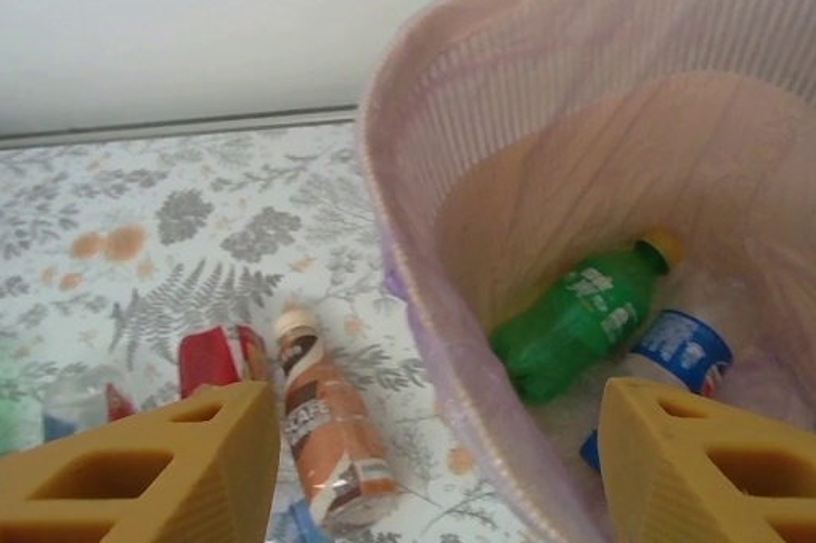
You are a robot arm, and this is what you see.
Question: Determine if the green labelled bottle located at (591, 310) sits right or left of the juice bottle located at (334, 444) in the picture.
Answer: Right.

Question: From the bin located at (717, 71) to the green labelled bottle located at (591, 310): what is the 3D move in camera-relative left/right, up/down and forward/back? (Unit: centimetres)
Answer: 5 centimetres left, 15 centimetres down, 8 centimetres forward.

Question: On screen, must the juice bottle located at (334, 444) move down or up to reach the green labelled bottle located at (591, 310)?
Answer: Up.

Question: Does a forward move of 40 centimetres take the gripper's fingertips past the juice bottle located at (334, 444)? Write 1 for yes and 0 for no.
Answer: 1

